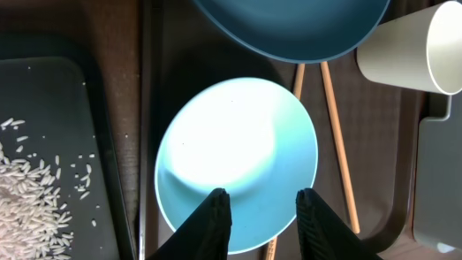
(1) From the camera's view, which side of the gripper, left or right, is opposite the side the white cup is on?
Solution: left
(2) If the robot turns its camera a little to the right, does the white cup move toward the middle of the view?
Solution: yes
